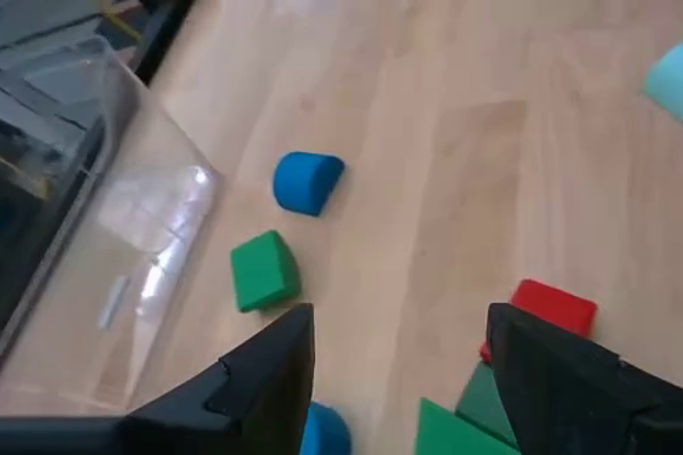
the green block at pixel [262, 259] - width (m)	0.033
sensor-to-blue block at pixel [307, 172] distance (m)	0.255
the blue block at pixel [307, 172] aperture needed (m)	0.036
